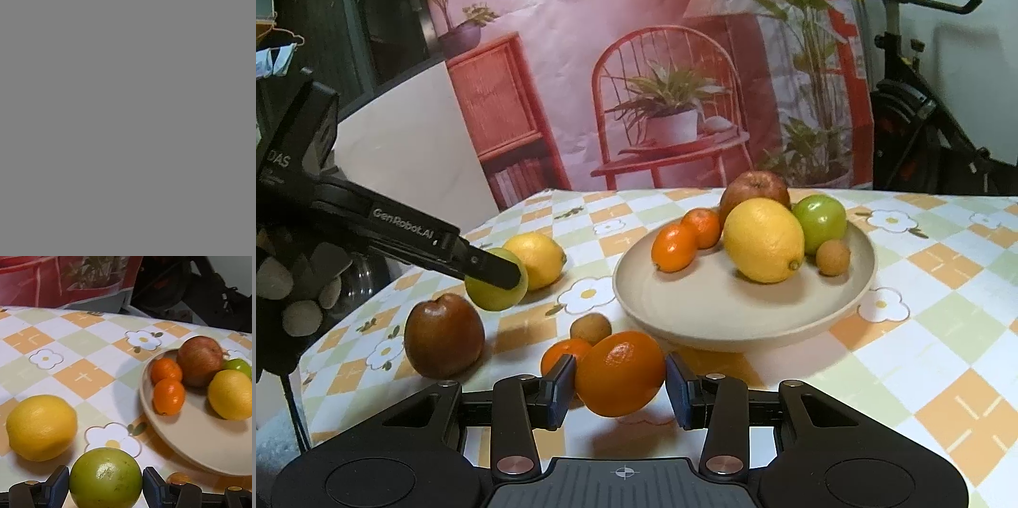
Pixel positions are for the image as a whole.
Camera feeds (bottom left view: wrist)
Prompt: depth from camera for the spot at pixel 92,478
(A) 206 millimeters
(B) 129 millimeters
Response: (B)

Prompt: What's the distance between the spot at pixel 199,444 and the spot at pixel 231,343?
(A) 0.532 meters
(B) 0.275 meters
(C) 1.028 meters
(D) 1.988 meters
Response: (B)

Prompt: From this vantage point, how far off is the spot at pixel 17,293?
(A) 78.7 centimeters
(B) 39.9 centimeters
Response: (A)

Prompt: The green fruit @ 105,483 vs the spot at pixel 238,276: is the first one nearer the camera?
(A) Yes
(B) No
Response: (A)

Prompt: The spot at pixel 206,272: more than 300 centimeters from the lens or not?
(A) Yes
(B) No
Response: (B)

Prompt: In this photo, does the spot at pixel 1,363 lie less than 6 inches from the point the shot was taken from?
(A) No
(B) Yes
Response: (A)

